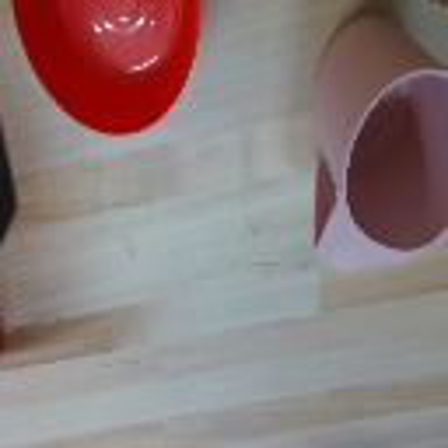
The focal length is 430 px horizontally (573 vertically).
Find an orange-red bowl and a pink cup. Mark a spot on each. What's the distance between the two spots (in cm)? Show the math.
Orange-red bowl: pixel (113, 61), depth ≈ 31.0 cm
Pink cup: pixel (383, 166), depth ≈ 31.7 cm
Offset in the image plane ≈ 20.2 cm
Depth offset = 31.7 − 31.0 = 0.7 cm
Distance = √(offset in the image plane² + depth offset²) = √(20.2² + 0.7²) = 20.2 cm
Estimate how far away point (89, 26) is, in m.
0.304
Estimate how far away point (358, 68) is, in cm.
27.1
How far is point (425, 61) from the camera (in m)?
0.260
